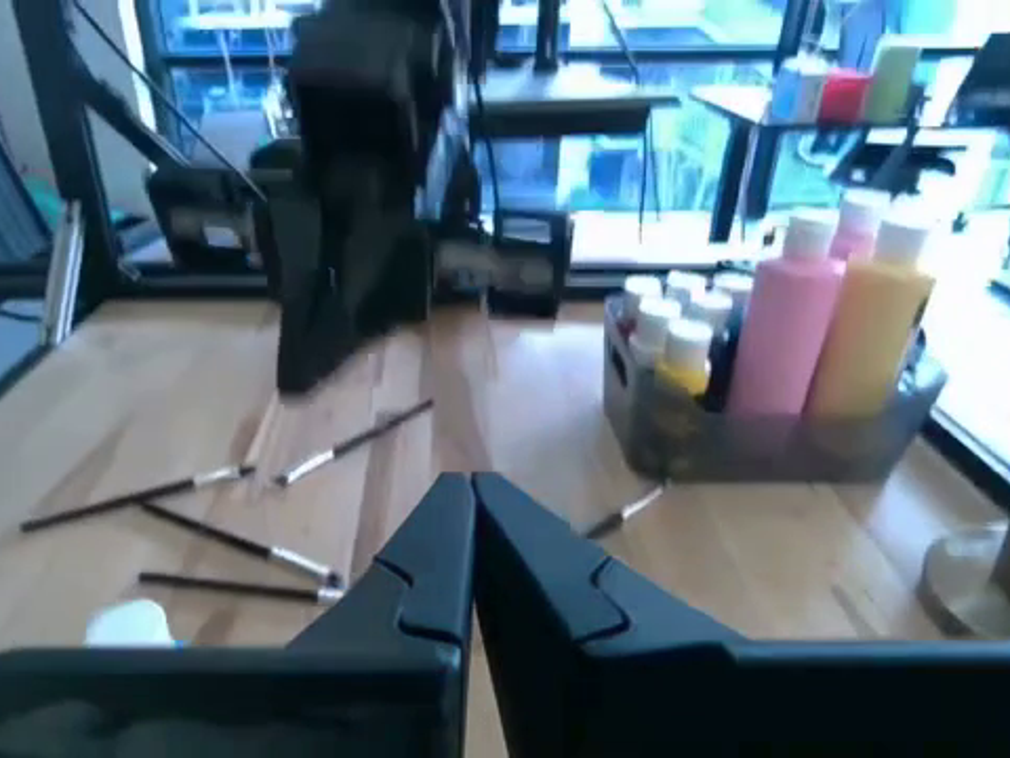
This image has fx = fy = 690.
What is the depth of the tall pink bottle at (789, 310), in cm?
42.7
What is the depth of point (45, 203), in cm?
329.2
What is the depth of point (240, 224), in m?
0.299
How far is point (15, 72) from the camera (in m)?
3.070
